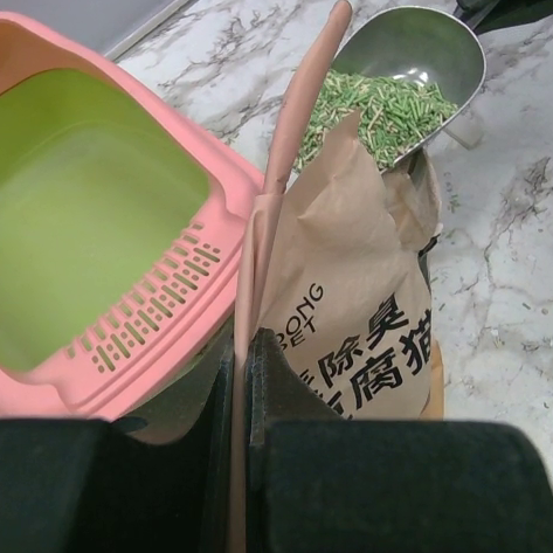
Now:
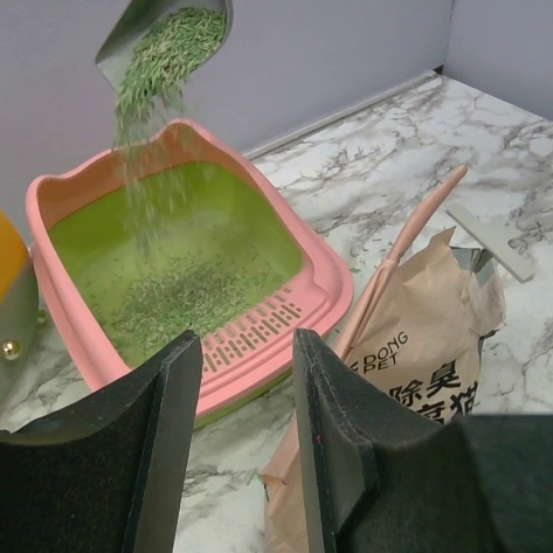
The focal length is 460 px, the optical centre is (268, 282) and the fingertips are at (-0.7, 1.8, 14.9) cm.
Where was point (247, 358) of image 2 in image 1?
[165, 329]
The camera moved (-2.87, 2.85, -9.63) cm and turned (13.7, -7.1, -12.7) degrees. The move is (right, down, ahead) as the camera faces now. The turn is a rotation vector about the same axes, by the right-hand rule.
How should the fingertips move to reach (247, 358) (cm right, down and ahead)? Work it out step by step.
Same point in image 1: (165, 329)
Lens distortion: small
Without the rotation = (165, 329) rotated by (-13.7, 7.1, 12.7) degrees = (199, 423)
Parallax in y = 423 - 358 = 65 px
Pixels from centre = 423 - 282 = 141 px
Depth = (focal length · move down - pixels from centre · move ahead) / parallax = (460 · 2.85 - 141 · (-9.63)) / 65 = (1311 - (-1357.83)) / 65 = 2668.83 / 65 = 41.1 cm
Right of the camera = (x - centre x) · depth / focal length = (247 - 268) · 41.1 / 460 = -1.9 cm
Down from the camera = (y - centre y) · depth / focal length = (358 - 282) · 41.1 / 460 = 6.8 cm
Offset = (right, down, depth) - fingertips = (-1.9, 6.8, 41.1) - (-0.7, 1.8, 14.9) = (-1.2, 5.0, 26.2) cm
Between the fingers? no
